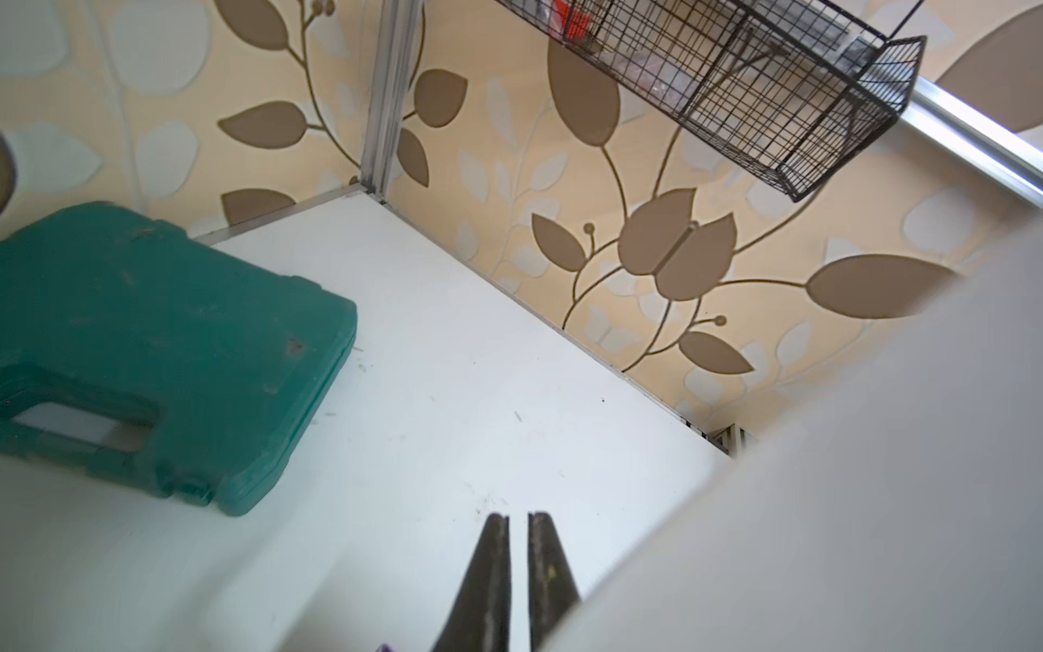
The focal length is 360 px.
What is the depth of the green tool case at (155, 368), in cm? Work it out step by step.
Real size ~ 19.6 cm
Edge pixels: (123, 484), (191, 240)
Size in the image = sqrt((191 - 123)**2 + (484 - 240)**2) = 253 px
Depth = focal length * real size / size in the image = 360 * 19.6 / 253 = 27.9 cm
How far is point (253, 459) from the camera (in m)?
0.248
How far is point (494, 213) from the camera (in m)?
0.598
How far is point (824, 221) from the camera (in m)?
0.433
